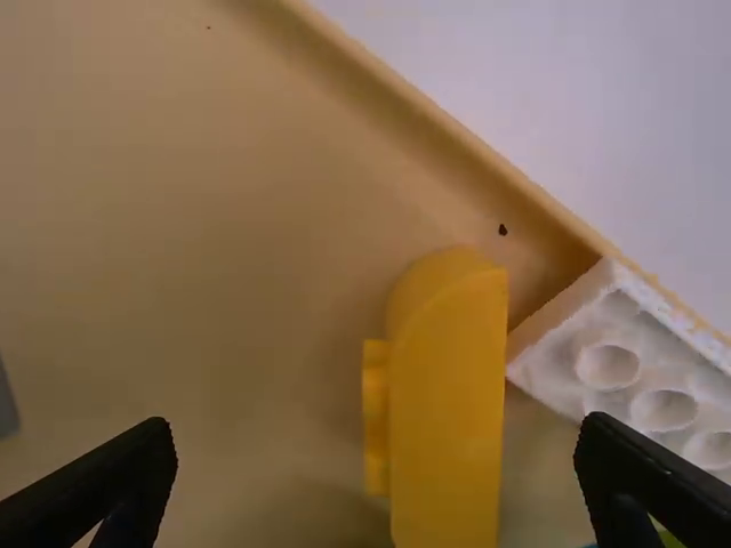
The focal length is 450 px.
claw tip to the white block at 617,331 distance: 5.5cm
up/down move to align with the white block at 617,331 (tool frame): 2.3cm up
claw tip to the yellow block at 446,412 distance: 2.4cm
